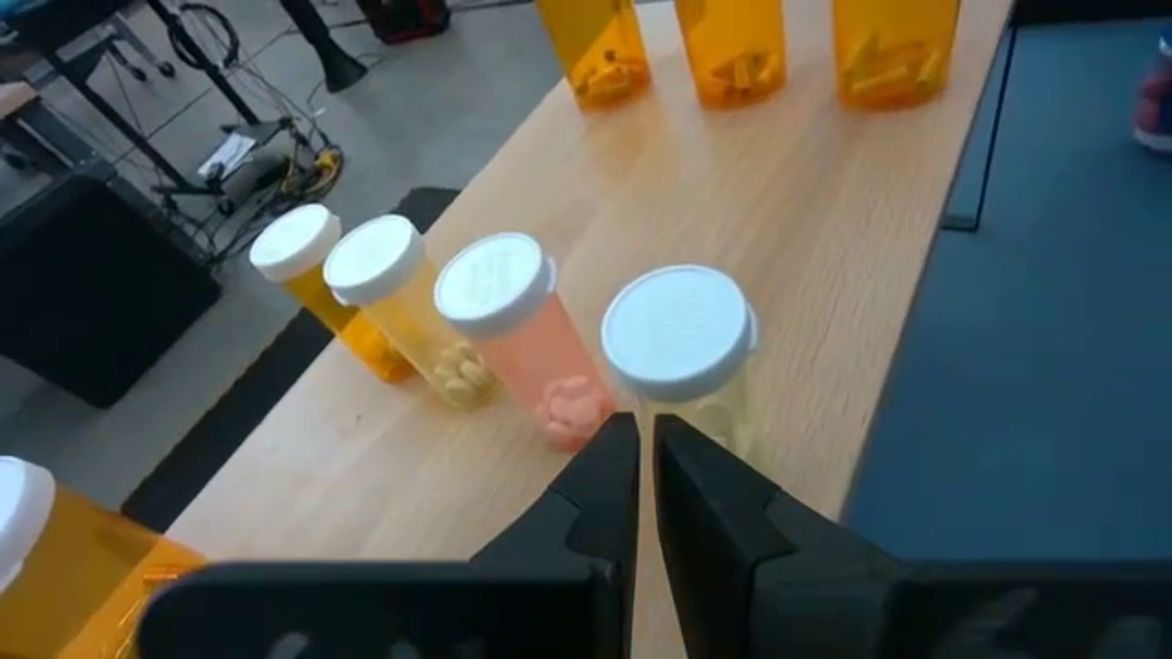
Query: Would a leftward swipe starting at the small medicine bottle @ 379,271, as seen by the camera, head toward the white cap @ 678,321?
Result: no
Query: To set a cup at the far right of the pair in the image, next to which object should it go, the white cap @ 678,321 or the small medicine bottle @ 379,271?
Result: the white cap
